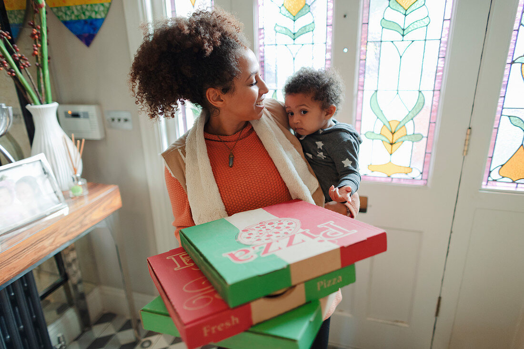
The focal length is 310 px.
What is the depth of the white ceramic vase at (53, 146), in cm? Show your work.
Edges: (53, 101), (63, 191)
Real span ≈ 39.1 cm
Apparent span = √((63 - 53)² + (191 - 101)²) = 91 px
Distance from the camera = focal length · real span / apparent span = 310 · 39.1 / 91 = 133.2 cm
